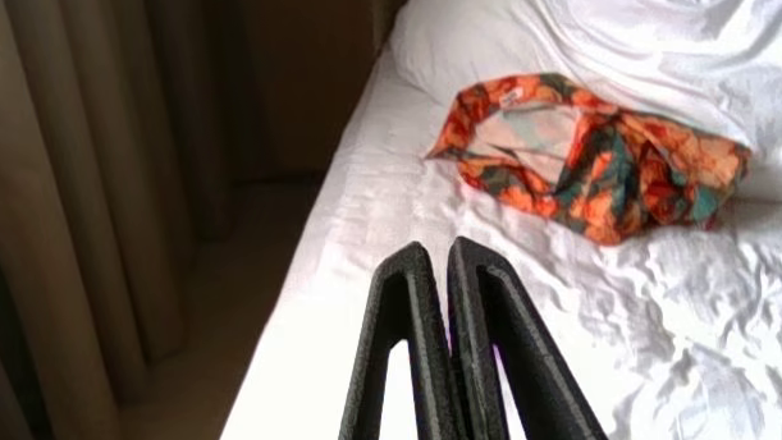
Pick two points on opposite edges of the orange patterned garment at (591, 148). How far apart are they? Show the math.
Real span ~ 18.5 cm
Edge pixels: (563, 224), (609, 103)
Span in pixels = sqrt((609 - 563)**2 + (224 - 103)**2) = 129 px
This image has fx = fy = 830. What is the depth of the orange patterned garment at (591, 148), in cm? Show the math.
Depth = focal length * real span / span in pixels = 830 * 18.5 / 129 = 119.0 cm
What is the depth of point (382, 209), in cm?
118.8
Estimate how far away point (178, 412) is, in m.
1.565
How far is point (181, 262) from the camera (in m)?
1.960
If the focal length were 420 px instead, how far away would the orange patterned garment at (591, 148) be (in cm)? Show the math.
Depth = focal length * real span / span in pixels = 420 * 18.5 / 129 = 60.2 cm
